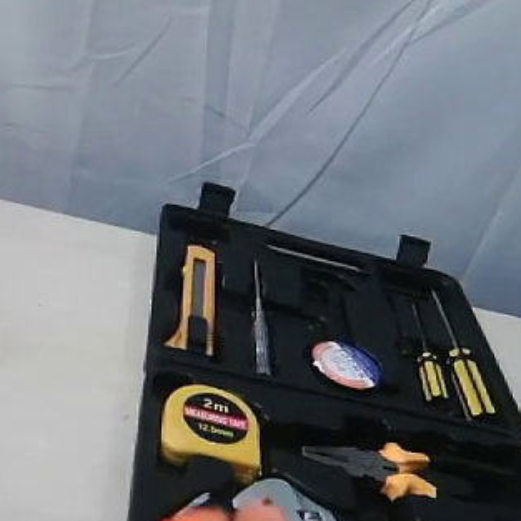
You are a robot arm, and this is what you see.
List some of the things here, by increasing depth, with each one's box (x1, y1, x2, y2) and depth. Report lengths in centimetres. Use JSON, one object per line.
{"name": "yellow measuring tape", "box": [161, 385, 261, 483], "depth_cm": 46.7}
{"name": "orange utility knife", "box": [165, 245, 216, 356], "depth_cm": 55.6}
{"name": "round electrical tape roll", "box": [311, 341, 380, 391], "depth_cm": 56.5}
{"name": "yellow screwdriver", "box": [433, 291, 496, 419], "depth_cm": 58.7}
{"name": "yellow screwdriver", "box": [411, 303, 448, 404], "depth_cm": 60.1}

